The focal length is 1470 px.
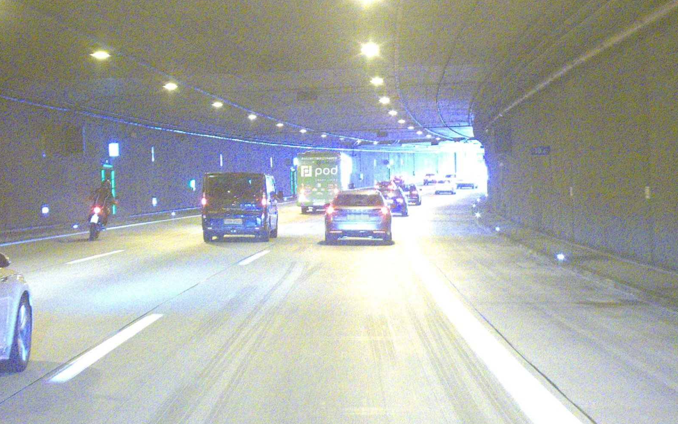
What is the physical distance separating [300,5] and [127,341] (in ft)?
51.0

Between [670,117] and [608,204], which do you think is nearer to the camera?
[670,117]

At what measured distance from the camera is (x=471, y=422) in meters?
9.77

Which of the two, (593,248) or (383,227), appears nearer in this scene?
(593,248)

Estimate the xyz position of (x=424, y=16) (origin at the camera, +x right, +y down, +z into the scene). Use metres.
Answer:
(1.86, -4.21, 31.75)

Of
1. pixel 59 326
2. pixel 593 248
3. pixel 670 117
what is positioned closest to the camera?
pixel 59 326

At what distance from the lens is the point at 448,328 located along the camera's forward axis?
15961mm

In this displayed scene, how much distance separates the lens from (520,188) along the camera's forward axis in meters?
55.6

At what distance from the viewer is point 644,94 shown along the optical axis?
85.9 feet

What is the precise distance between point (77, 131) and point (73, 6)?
84.2ft

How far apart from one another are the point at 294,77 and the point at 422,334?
3388cm

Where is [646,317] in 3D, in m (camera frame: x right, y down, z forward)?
(3.72, 1.26, 17.68)

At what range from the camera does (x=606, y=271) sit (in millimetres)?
25086

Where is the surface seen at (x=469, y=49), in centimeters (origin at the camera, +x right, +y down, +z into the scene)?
(354, -439, 3973)

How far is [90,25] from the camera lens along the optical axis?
102 ft

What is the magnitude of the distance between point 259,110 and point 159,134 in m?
4.76

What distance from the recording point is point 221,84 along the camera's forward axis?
167ft

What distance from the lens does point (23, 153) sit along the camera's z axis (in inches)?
1804

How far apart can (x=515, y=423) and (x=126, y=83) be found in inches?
1596

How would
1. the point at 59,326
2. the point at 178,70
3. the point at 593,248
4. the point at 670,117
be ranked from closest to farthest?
the point at 59,326, the point at 670,117, the point at 593,248, the point at 178,70

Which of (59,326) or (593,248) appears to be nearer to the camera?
(59,326)

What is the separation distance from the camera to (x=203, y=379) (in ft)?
38.2

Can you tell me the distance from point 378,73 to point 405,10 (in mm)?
17137
